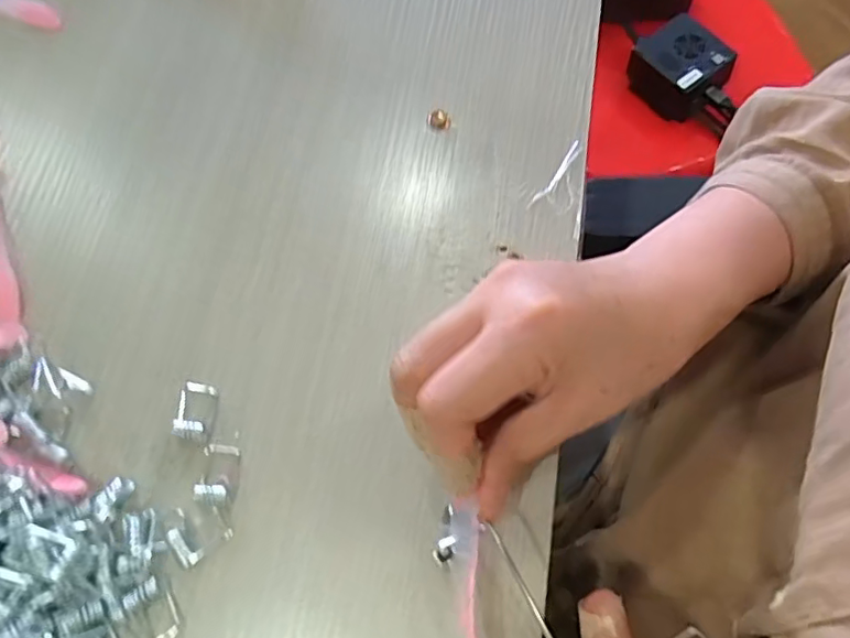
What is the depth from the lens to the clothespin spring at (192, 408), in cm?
27.0
